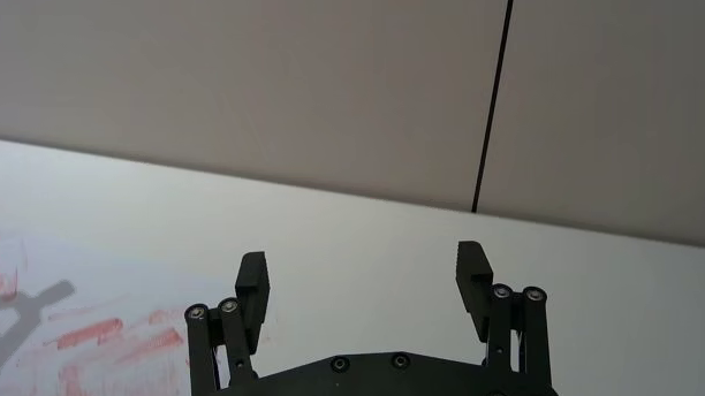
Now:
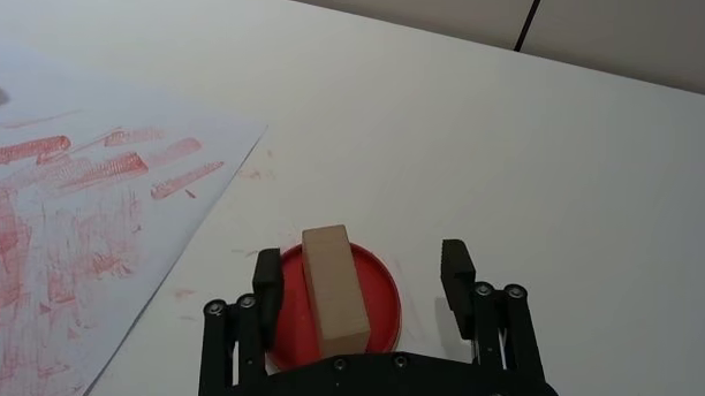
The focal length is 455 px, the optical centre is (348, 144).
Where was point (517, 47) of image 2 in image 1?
[474, 209]
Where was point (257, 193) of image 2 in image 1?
[269, 355]
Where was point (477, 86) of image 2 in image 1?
[441, 247]
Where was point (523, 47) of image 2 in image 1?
[478, 209]
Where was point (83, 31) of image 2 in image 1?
[129, 226]
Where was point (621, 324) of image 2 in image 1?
out of view
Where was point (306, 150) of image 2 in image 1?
[307, 314]
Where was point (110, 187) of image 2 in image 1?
[154, 359]
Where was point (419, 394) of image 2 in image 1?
on the gripper
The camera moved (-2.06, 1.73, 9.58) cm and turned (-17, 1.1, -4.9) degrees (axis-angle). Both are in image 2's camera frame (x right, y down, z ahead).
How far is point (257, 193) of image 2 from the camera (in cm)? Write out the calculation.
In image 1: (269, 355)
Lens distortion: small
With the camera's turn undone = (269, 355) rotated by (17, -1.1, 4.9) degrees = (256, 201)
Disparity in y = 201 - 193 = 8 px, too small to triangulate
Estimated depth: about 25.9 cm
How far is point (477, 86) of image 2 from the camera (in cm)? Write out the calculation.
In image 1: (441, 247)
Lens distortion: small
With the camera's turn undone = (441, 247) rotated by (17, -1.1, 4.9) degrees = (427, 117)
Disparity in x = 427 - 477 = -50 px
Pixels from centre = 427 - 348 = 79 px
Depth = (focal length * move right - pixels from centre * move ahead) / disparity = (455 * (-2.06) - 79 * 9.58) / (-50) = (-937.3 - 756.82) / (-50) = -1694.12 / (-50) = 33.9 cm
